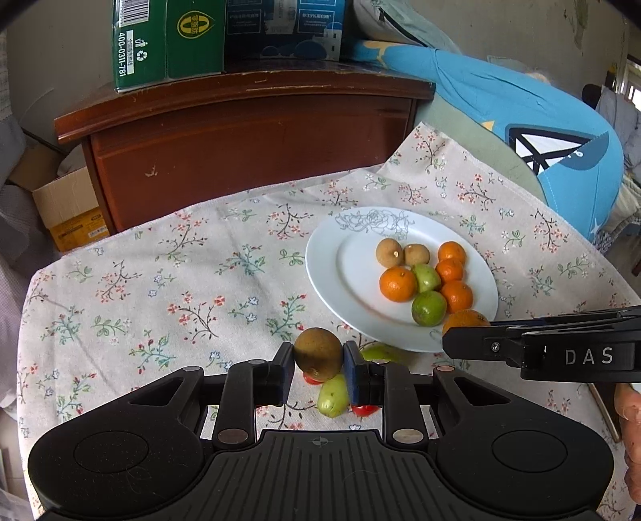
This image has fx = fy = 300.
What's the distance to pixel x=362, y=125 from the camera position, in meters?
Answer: 0.376 m
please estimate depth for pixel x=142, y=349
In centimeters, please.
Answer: 21.0 cm
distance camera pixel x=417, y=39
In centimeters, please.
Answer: 37.0 cm
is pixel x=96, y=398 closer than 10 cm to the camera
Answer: No
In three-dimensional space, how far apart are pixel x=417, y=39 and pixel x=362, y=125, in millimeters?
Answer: 220 mm
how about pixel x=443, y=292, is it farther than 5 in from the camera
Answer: Yes
